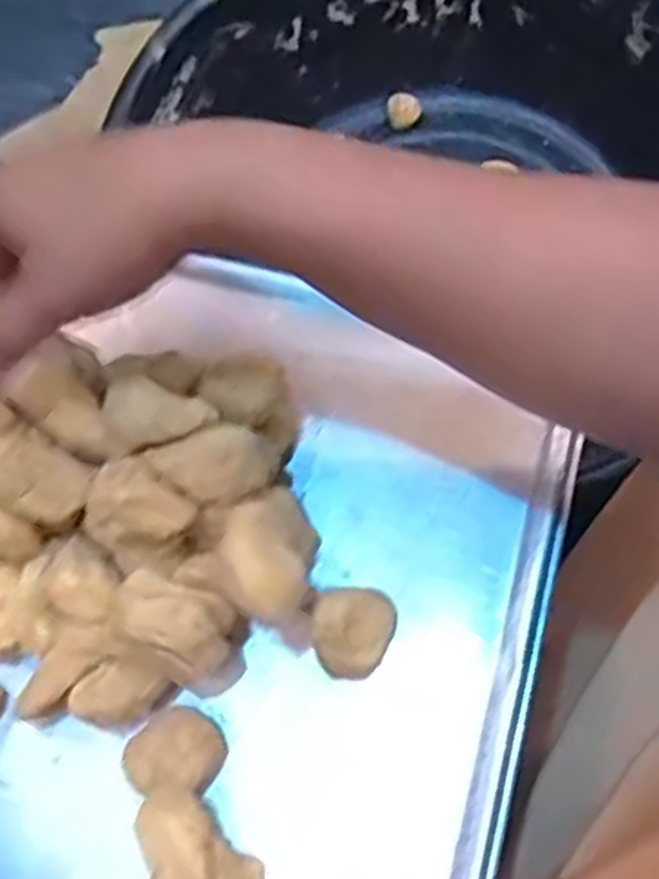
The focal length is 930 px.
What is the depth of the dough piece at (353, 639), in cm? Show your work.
Opposite edges: (353, 587), (353, 680)
Real size ≈ 4.1 cm
Apparent size = 680 - 587 = 93 px
Depth = focal length × real size / apparent size = 930 × 4.1 / 93 = 41.0 cm
